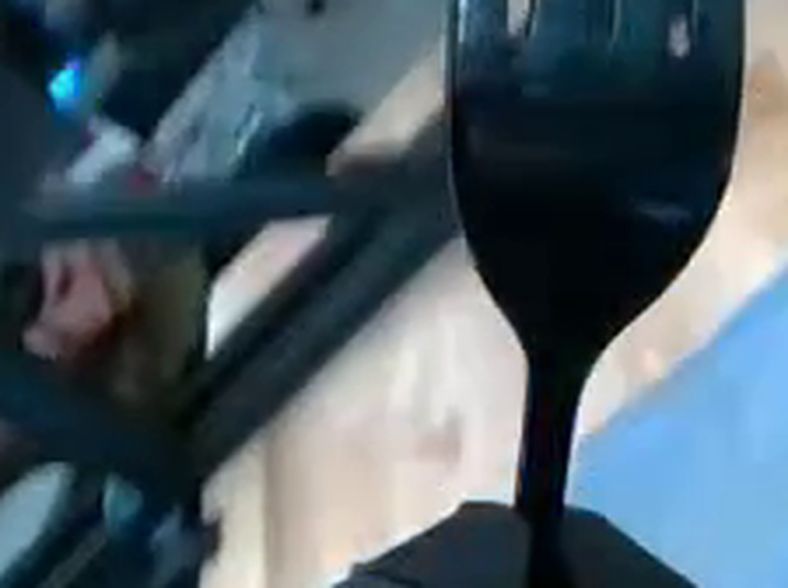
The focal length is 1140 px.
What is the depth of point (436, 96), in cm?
64.1
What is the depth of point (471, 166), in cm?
9.4
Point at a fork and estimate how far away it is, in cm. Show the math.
Location: (597, 96)
Edge pixels: (453, 148), (730, 148)
Span in the image = 730 - 453 = 277 px
True span ≈ 2.3 cm
Distance from the camera = focal length * true span / span in the image = 1140 * 2.3 / 277 = 9.5 cm
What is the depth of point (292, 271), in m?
0.625
